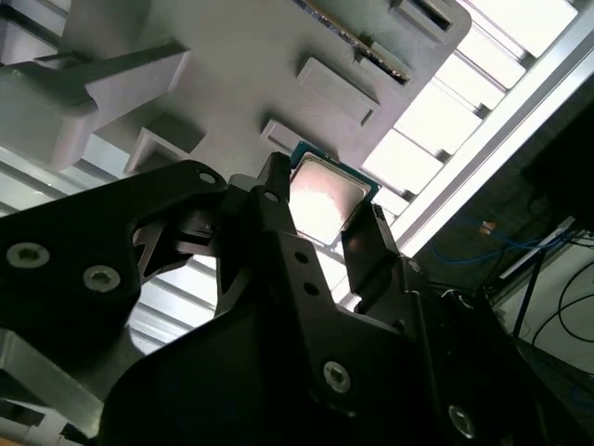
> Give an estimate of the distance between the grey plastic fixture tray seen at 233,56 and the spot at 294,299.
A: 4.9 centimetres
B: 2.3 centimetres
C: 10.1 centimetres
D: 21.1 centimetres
D
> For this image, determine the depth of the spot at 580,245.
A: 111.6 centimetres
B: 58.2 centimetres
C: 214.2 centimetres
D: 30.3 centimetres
A
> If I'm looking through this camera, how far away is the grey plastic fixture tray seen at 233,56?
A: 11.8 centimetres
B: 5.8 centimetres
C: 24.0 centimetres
C
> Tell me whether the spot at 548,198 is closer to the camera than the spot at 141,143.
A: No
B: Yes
A
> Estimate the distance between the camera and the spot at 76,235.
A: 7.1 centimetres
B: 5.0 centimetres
A
